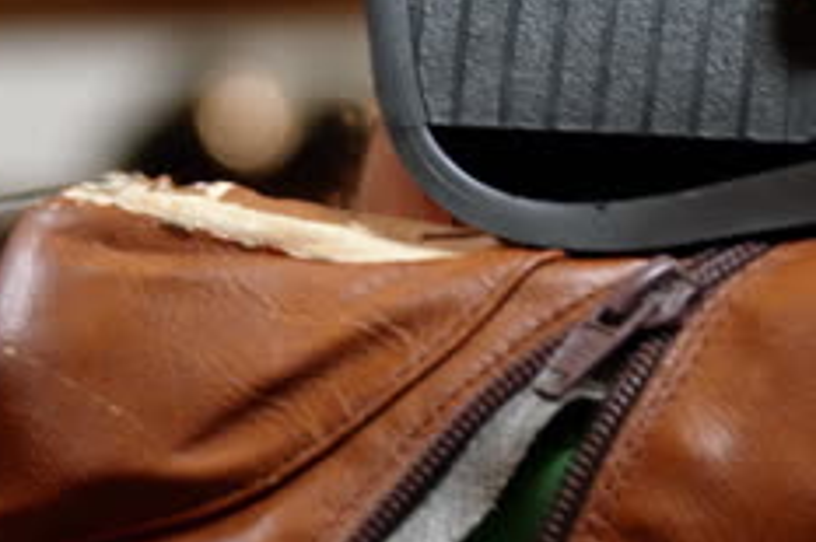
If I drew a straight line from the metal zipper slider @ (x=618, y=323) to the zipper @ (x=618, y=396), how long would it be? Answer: A string stretched from the metal zipper slider @ (x=618, y=323) to the zipper @ (x=618, y=396) would measure 11 mm.
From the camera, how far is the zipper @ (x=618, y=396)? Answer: The image puts the zipper @ (x=618, y=396) at a depth of 563 mm.
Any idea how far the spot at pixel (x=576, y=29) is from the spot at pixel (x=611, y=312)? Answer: A straight line from the spot at pixel (x=576, y=29) to the spot at pixel (x=611, y=312) would be 50 mm long.
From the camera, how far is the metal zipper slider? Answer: From the lens, the metal zipper slider is about 566 mm away.
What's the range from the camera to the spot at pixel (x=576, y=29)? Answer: From where the picture was taken, the spot at pixel (x=576, y=29) is about 592 mm away.
